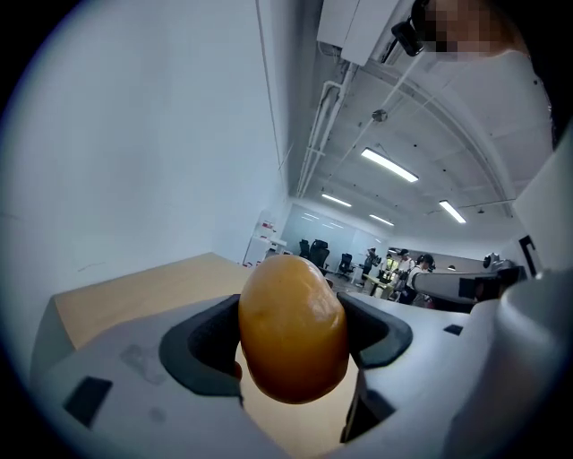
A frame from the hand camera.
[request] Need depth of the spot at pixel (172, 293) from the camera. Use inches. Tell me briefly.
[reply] The distance from the camera to the spot at pixel (172, 293) is 15.1 in.
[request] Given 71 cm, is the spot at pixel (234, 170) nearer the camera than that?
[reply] Nope
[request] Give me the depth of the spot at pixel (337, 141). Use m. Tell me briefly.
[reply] The camera sees the spot at pixel (337, 141) at a depth of 2.782 m.
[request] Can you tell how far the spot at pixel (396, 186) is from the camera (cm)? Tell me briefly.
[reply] The spot at pixel (396, 186) appears at a camera distance of 325.8 cm.
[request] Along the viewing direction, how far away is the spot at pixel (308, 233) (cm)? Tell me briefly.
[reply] Along the camera's viewing axis, the spot at pixel (308, 233) is 476.8 cm out.
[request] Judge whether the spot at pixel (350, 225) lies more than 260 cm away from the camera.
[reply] Yep
